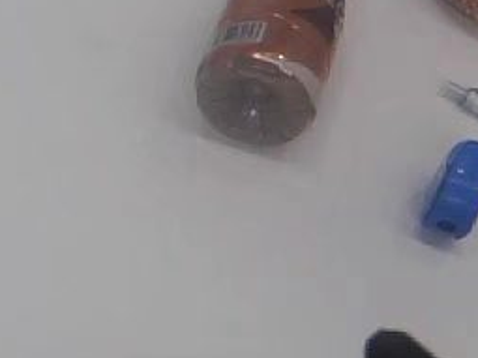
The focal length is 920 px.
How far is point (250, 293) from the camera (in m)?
0.390
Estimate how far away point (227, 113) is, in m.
0.425
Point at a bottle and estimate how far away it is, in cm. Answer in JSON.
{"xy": [263, 74], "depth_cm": 39.9}
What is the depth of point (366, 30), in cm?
49.2
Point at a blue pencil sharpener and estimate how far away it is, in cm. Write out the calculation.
Location: (456, 197)
Opposite edges: (442, 233), (477, 140)
Span in pixels = √((477 - 442)² + (233 - 140)²) = 99 px
Physical span ≈ 4.3 cm
Depth = focal length · physical span / span in pixels = 920 · 4.3 / 99 = 40.0 cm
